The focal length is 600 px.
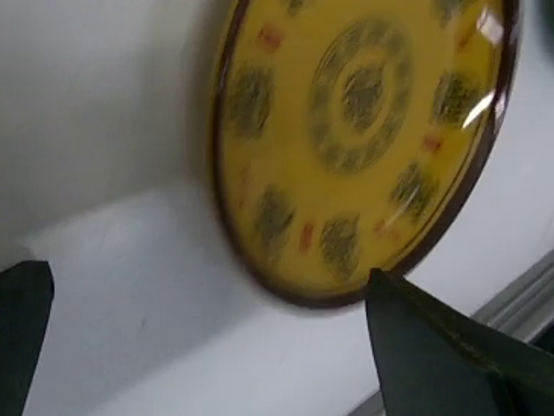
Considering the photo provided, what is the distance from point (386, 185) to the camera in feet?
0.772

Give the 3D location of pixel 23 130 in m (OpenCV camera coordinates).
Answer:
(-0.058, -0.018, 0.132)

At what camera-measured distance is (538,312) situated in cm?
42.1

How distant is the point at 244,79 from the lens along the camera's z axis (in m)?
0.167

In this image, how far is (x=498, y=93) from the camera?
251mm

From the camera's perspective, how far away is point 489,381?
0.081 metres

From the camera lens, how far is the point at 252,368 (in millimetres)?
221

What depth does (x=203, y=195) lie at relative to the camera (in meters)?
0.176

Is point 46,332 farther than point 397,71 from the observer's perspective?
No

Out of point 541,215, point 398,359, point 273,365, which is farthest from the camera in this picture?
point 541,215

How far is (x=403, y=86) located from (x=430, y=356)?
0.139 m

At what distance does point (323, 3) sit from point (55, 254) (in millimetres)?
106

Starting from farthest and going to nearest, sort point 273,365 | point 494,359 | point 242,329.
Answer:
point 273,365, point 242,329, point 494,359

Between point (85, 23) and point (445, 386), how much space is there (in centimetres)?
10.7

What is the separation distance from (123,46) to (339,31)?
0.075 meters

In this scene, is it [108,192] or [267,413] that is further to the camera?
[267,413]

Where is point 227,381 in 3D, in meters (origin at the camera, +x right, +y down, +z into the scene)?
(-0.018, 0.063, 0.214)

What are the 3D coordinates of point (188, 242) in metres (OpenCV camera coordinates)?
(-0.027, 0.011, 0.178)

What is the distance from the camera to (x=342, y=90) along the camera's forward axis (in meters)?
0.199

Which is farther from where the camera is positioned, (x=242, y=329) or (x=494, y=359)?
(x=242, y=329)

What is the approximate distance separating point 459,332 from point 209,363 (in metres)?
0.121

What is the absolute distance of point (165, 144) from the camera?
6.31 inches

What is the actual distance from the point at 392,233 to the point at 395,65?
2.62 inches
